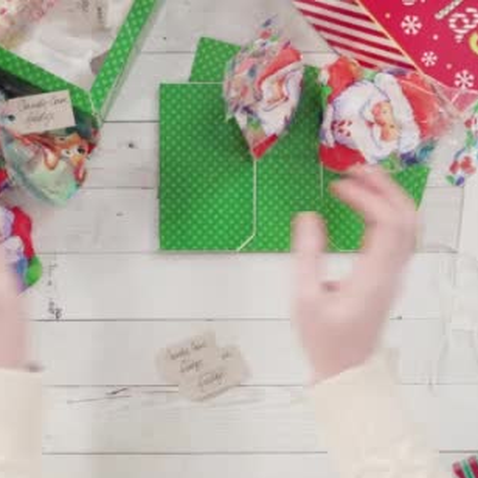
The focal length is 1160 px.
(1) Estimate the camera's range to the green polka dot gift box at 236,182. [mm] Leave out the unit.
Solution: 1003
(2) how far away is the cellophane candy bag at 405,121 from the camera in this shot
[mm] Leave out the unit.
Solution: 927
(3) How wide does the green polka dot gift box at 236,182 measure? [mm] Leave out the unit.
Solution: 191
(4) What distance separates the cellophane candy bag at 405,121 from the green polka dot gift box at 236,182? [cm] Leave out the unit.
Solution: 15.6
